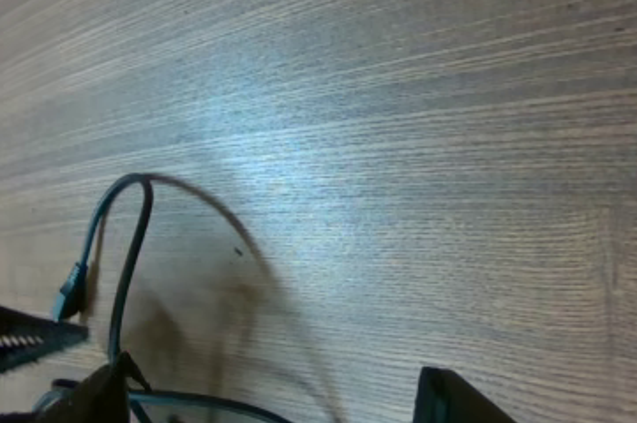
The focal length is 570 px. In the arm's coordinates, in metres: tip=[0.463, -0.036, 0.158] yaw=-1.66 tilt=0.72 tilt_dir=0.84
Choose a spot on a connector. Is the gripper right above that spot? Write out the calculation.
Connector: at (71, 293)
Where the gripper would land: (520, 264)
Offset right in the picture ≈ -0.308 m
Offset up in the picture ≈ -0.053 m
Picture right, in the arm's axes = (cos(yaw), sin(yaw)) = (cos(-1.66), sin(-1.66)) = (-0.089, -0.996)
Picture up, in the arm's axes = (-sin(yaw), cos(yaw)) = (0.996, -0.089)
Move = offset right · picture right + offset up · picture up = -0.308 · (-0.089, -0.996) + (-0.053) · (0.996, -0.089) = (-0.025, 0.311) m
Goal = tip + move = (0.463, -0.036) + (-0.025, 0.311) = (0.438, 0.275) m
Distance to move = √((-0.025)² + 0.311²) = 0.312 m
Lined up (within 0.02 m)? 0.312 ≥ 0.02, so no
